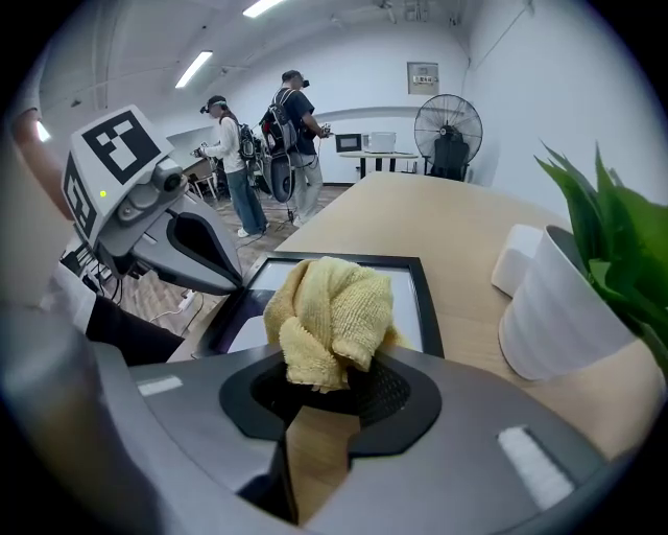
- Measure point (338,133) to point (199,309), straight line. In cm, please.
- Around 331.1cm.
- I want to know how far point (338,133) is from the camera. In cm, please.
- Roughly 243.4cm from the viewpoint.
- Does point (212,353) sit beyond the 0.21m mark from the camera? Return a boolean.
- False
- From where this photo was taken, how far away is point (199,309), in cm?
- Roughly 102.7cm.
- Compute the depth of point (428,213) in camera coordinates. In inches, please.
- I'd say 11.4in.
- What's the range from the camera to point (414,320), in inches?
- It's 4.7in away.
